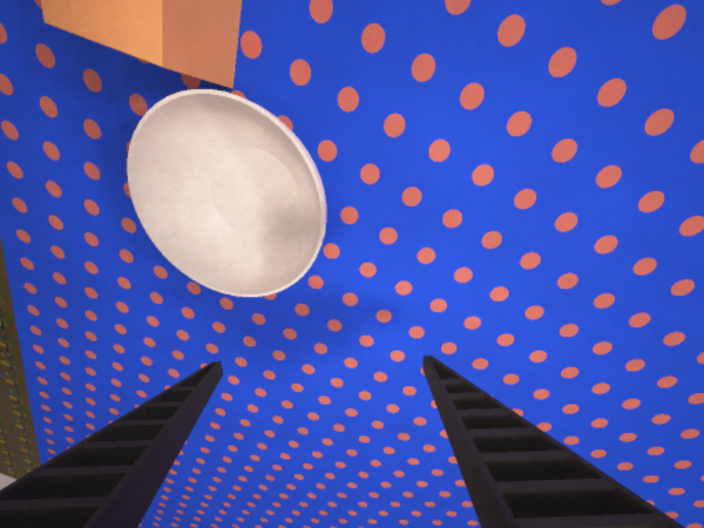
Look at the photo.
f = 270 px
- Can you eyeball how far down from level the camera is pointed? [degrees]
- 63°
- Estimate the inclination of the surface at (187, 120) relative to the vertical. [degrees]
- 31°
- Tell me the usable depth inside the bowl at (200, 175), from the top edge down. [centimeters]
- 4cm
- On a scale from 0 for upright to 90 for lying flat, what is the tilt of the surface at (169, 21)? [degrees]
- 0°
